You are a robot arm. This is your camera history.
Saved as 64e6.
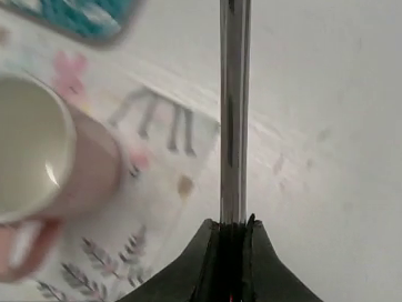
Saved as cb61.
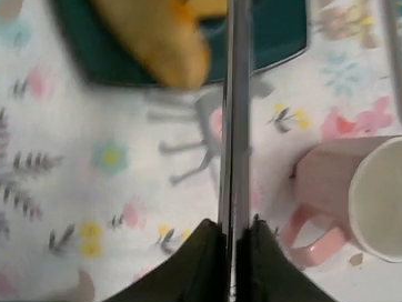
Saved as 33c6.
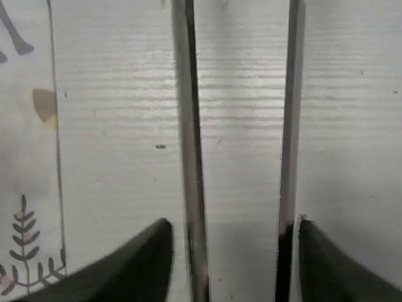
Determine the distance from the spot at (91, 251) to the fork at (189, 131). 73 millimetres
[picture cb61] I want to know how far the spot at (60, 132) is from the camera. 321 millimetres
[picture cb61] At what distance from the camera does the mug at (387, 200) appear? 276 millimetres
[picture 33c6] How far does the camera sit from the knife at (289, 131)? 187 millimetres
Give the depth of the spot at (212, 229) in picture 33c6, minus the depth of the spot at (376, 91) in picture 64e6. -145 millimetres
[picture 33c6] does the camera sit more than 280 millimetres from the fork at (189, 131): no
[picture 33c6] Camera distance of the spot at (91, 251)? 209 millimetres
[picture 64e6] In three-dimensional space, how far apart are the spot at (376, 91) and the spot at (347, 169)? 68 millimetres
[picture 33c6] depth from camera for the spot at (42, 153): 214 millimetres
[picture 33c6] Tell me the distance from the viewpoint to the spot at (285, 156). 187 millimetres
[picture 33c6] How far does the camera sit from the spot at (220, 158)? 194 millimetres
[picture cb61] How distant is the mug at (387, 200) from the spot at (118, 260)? 201 millimetres
